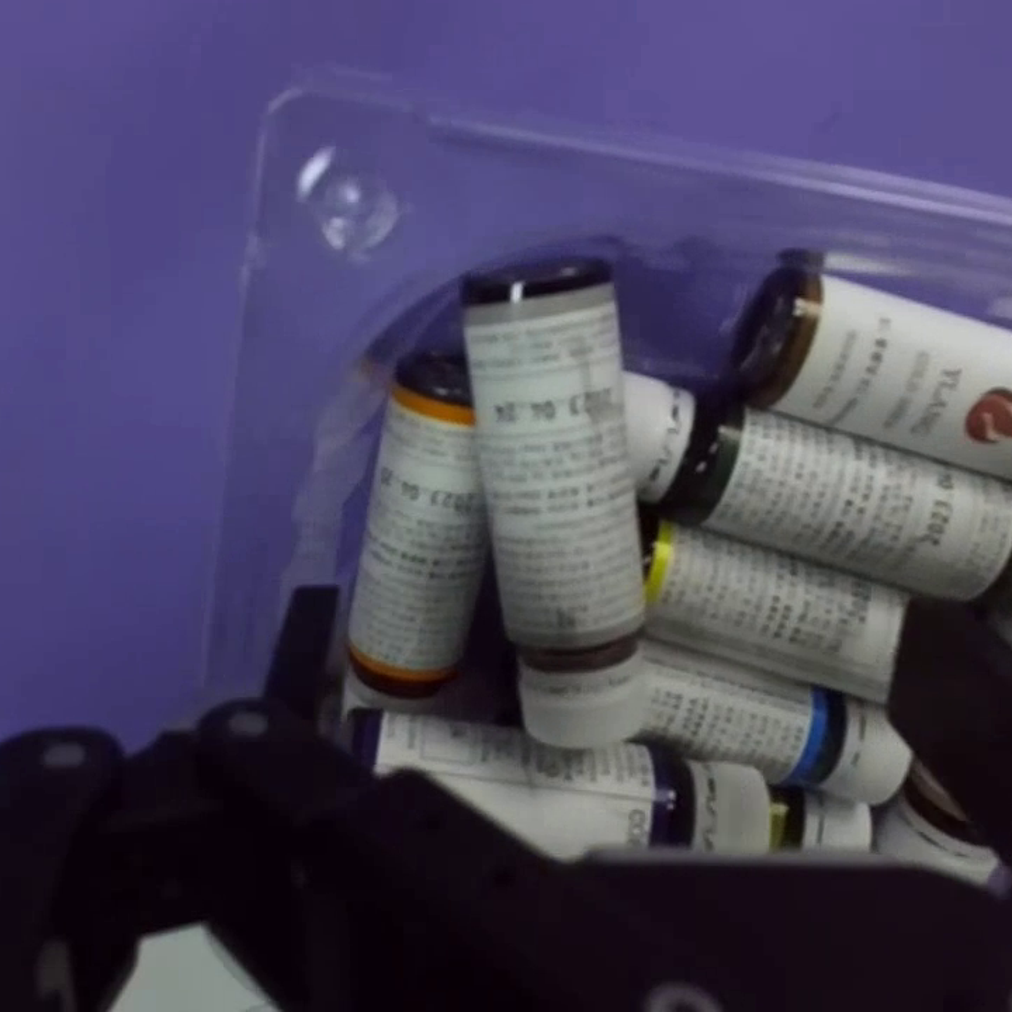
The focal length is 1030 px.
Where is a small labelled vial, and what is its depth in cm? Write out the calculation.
Pixel: (735, 714)
Edge pixels: (757, 767), (782, 679)
Apparent span = √((782 − 757)² + (767 − 679)²) = 91 px
Physical span ≈ 1.7 cm
Depth = focal length × physical span ÷ apparent span = 1030 × 1.7 ÷ 91 = 19.2 cm
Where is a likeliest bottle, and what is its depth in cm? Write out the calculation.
Pixel: (859, 360)
Edge pixels: (958, 464), (998, 326)
Apparent span = √((998 − 958)² + (464 − 326)²) = 144 px
Physical span ≈ 2.3 cm
Depth = focal length × physical span ÷ apparent span = 1030 × 2.3 ÷ 144 = 16.5 cm
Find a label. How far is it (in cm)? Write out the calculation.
Pixel: (841, 501)
Edge pixels: (733, 467), (1010, 551)
Apparent span = √((1010 − 733)² + (551 − 467)²) = 289 px
Physical span ≈ 4.9 cm
Depth = focal length × physical span ÷ apparent span = 1030 × 4.9 ÷ 289 = 17.5 cm
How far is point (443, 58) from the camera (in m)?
0.175
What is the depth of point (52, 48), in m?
0.178
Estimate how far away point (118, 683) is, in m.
0.232
